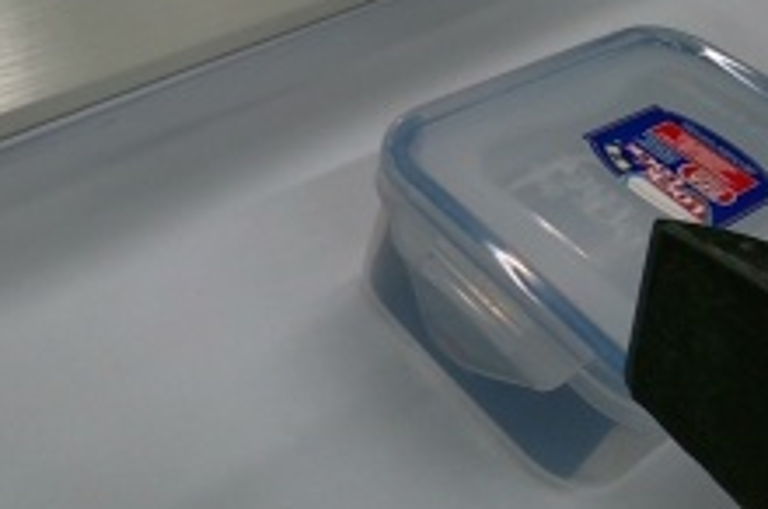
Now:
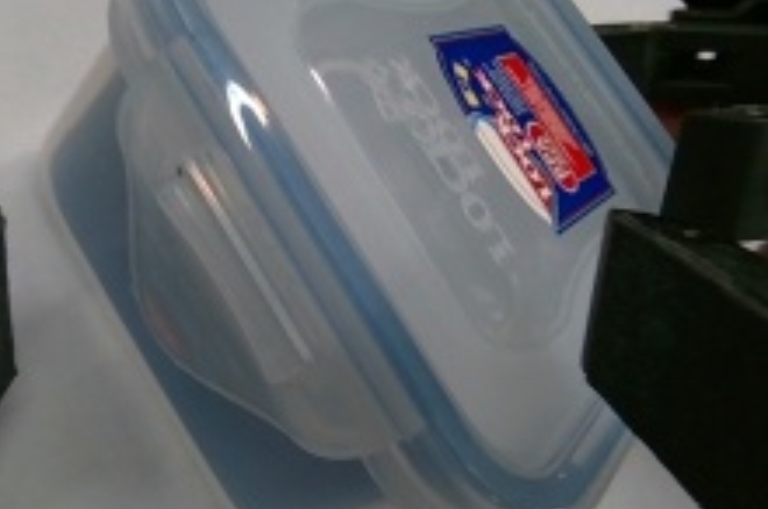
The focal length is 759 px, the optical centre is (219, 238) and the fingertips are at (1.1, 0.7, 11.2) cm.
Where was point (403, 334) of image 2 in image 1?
[572, 308]
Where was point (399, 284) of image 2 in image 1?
[568, 282]
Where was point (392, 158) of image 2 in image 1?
[561, 216]
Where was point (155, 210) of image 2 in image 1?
[425, 282]
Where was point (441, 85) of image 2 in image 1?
[595, 163]
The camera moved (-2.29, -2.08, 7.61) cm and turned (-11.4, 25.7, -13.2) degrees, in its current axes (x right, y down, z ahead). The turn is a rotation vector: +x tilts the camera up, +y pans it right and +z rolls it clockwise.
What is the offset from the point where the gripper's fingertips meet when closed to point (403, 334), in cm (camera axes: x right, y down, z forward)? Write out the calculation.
Same point in image 1: (572, 308)
Lens distortion: small
Corrected for the turn = (572, 308) rotated by (11.4, -25.7, 13.2) degrees = (204, 190)
Disparity in x = 204 - 403 = -199 px
Pixels from centre = 204 - 219 = -15 px
Depth = (focal length * move right - pixels from centre * move ahead) / disparity = (759 * (-2.29) - (-15) * 7.61) / (-199) = (-1738.11 - (-114.15)) / (-199) = -1623.96 / (-199) = 8.2 cm
Right of the camera = (x - centre x) * depth / focal length = (403 - 219) * 8.2 / 759 = 2.0 cm
Down from the camera = (y - centre y) * depth / focal length = (334 - 238) * 8.2 / 759 = 1.0 cm
From the fingertips = (right, down, depth) - fingertips = (2.0, 1.0, 8.2) - (1.1, 0.7, 11.2) = (0.9, 0.3, -3.0) cm
Would closing now pinch that exact spot? maybe
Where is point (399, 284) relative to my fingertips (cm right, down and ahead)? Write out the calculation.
Same point in image 1: (568, 282)
Lens distortion: small
Corrected for the turn = (568, 282) rotated by (11.4, -25.7, 13.2) degrees = (207, 166)
Disparity in x = 207 - 399 = -192 px
Pixels from centre = 207 - 219 = -12 px
Depth = (focal length * move right - pixels from centre * move ahead) / disparity = (759 * (-2.29) - (-12) * 7.61) / (-192) = (-1738.11 - (-91.32)) / (-192) = -1646.79 / (-192) = 8.6 cm
Right of the camera = (x - centre x) * depth / focal length = (399 - 219) * 8.6 / 759 = 2.0 cm
Down from the camera = (y - centre y) * depth / focal length = (284 - 238) * 8.6 / 759 = 0.5 cm
From the fingertips = (right, down, depth) - fingertips = (2.0, 0.5, 8.6) - (1.1, 0.7, 11.2) = (0.9, -0.2, -2.6) cm
Would closing now pinch that exact spot? yes
